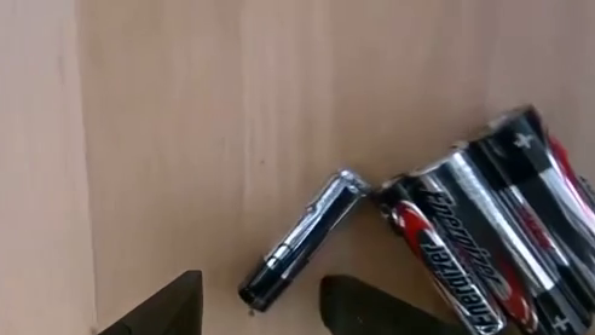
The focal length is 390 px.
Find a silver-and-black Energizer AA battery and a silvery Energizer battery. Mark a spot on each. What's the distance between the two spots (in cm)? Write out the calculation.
Silver-and-black Energizer AA battery: at (566, 217), depth ≈ 7.3 cm
Silvery Energizer battery: at (463, 293), depth ≈ 8.0 cm
Gap in the image plane ≈ 2.2 cm
Depth gap = 8.0 - 7.3 = 0.7 cm
Total distance = √(gap in the image plane² + depth gap²) = √(2.2² + 0.7²) = 2.3 cm
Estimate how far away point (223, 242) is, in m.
0.10
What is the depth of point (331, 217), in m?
0.09
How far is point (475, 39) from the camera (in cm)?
7.8
